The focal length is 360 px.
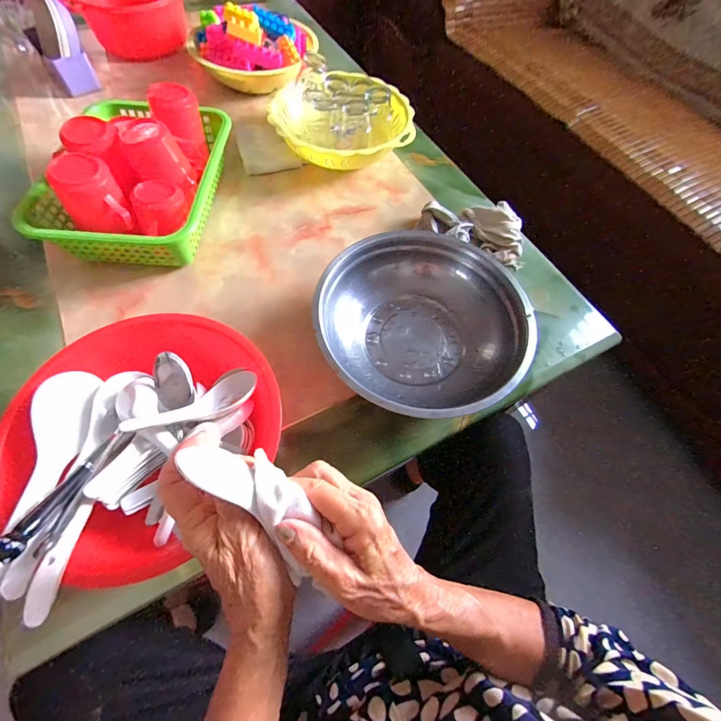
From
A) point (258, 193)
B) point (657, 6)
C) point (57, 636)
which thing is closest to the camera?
point (57, 636)

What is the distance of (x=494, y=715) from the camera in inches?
9.35

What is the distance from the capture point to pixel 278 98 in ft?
2.087

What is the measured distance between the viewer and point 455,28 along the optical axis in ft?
3.492

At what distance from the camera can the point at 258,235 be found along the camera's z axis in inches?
21.87

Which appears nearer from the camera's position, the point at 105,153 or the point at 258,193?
the point at 105,153

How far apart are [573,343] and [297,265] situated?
405mm

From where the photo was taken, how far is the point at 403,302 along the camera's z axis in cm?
50.5

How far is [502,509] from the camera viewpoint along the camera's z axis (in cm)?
50.5

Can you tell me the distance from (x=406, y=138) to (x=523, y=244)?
0.262m

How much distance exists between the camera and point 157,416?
0.349 meters

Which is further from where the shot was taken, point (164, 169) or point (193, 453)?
point (164, 169)

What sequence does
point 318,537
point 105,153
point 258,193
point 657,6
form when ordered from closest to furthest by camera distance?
1. point 318,537
2. point 105,153
3. point 258,193
4. point 657,6

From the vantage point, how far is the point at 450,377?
45.5cm

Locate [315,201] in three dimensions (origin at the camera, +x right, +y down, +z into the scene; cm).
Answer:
(-7.6, -26.7, 60.3)

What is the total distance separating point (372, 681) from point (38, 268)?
2.147 feet

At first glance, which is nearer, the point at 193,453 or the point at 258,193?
the point at 193,453

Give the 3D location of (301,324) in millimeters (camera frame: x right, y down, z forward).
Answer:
(-80, -48, 483)

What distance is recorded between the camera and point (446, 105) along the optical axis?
1.123m

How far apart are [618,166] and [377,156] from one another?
1.852ft

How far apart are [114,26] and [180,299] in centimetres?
64.3

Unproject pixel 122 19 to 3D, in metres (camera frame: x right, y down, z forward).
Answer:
(-0.460, -0.661, 0.694)

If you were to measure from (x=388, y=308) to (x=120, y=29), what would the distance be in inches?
31.29
